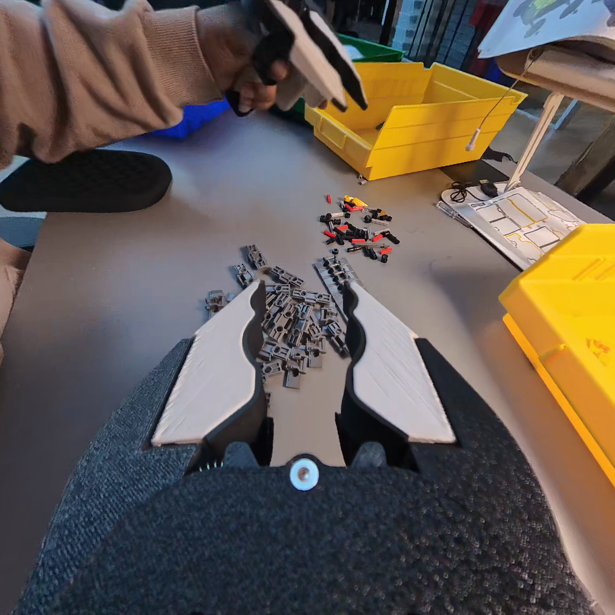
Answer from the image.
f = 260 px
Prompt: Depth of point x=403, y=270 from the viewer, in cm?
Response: 29.2 centimeters

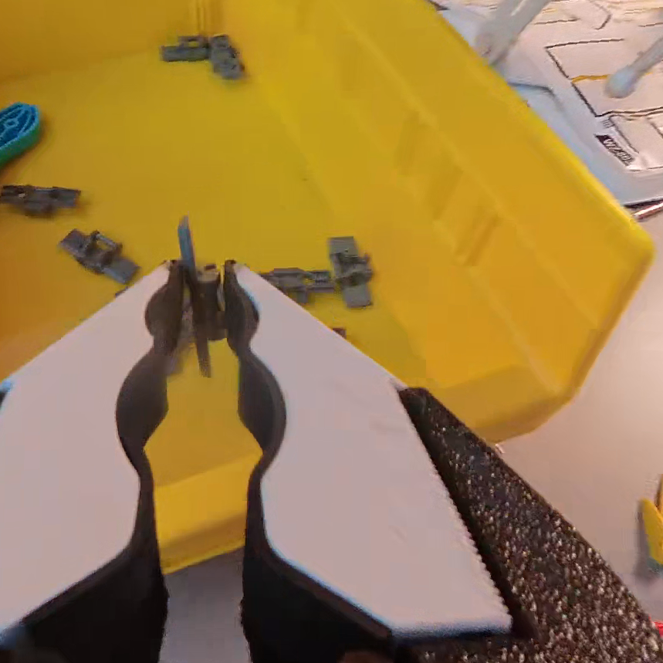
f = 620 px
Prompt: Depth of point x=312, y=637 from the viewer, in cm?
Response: 7.2 centimeters

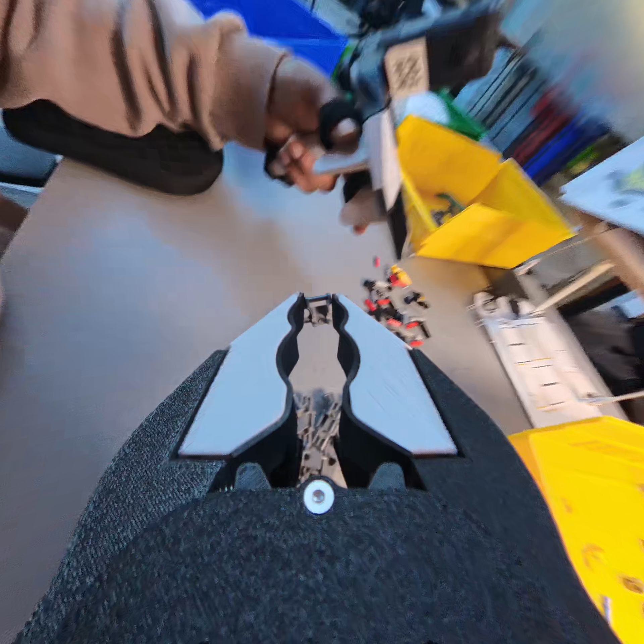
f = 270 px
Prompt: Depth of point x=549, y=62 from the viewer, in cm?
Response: 372.6 centimeters

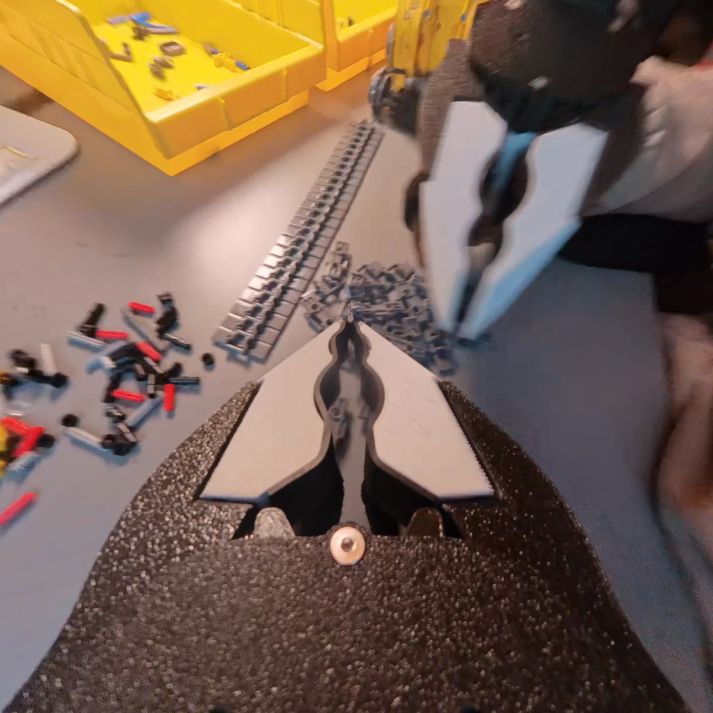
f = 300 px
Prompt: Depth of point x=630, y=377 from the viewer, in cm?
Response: 22.0 centimeters

